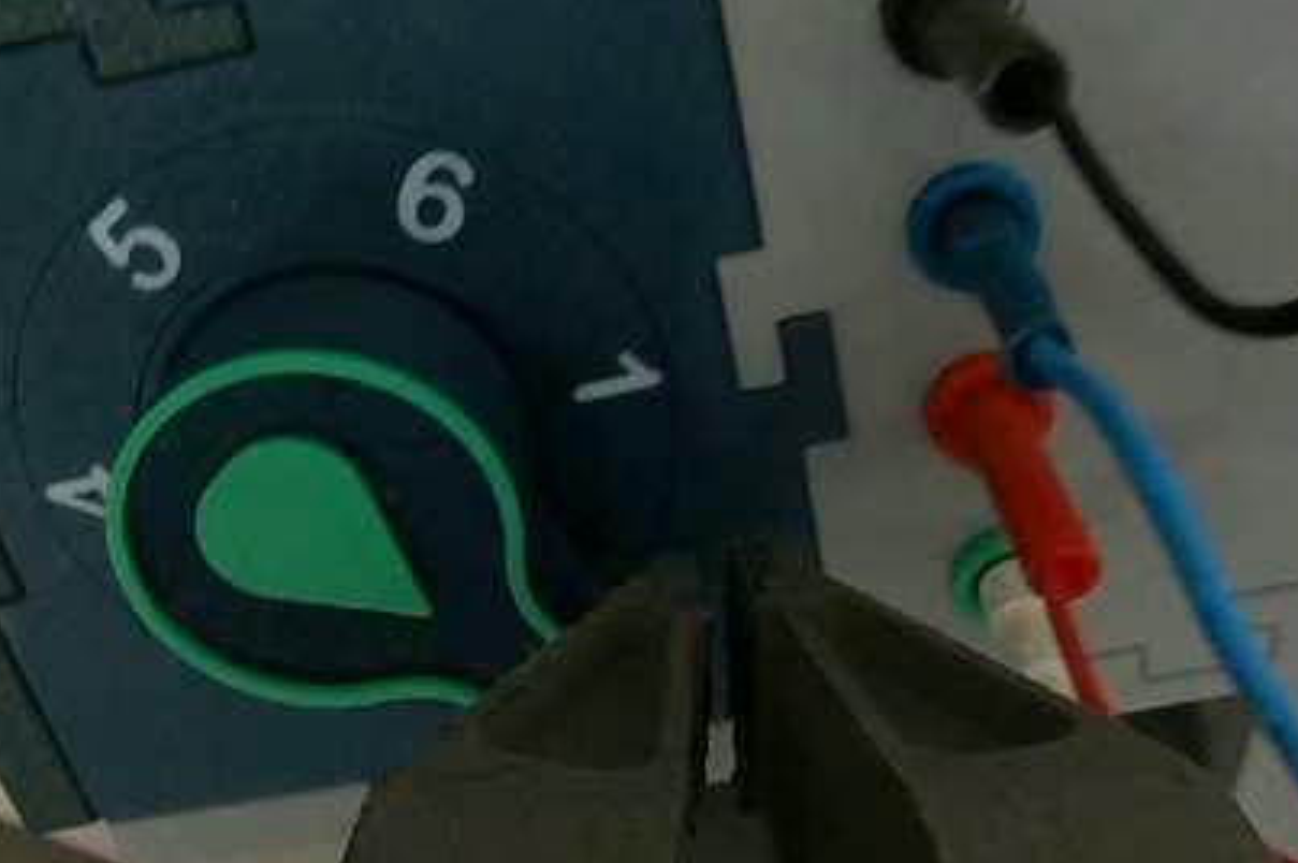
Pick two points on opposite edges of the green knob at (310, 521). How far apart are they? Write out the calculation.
True size: about 1.9 cm
Opposite edges: (198, 509), (390, 531)
Size in the image = sqrt((390 - 198)^2 + (531 - 509)^2) = 193 px
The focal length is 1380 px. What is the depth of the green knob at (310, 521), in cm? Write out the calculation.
Depth = focal length * true size / size in the image = 1380 * 1.9 / 193 = 13.6 cm
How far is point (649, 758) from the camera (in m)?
0.088
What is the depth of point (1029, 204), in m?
0.143
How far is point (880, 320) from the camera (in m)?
0.150
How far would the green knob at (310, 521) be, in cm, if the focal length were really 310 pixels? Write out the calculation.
Depth = focal length * true size / size in the image = 310 * 1.9 / 193 = 3.1 cm
